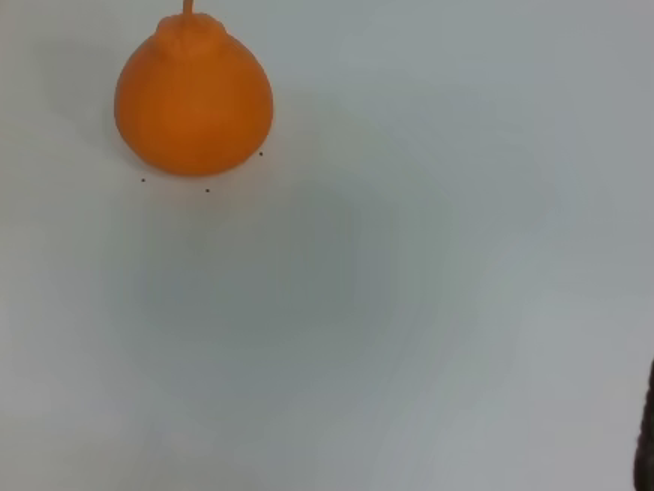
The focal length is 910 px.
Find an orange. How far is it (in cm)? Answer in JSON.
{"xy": [194, 98], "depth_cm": 45.5}
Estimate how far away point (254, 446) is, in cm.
39.4
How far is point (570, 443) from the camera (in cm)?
39.6
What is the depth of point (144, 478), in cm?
38.5
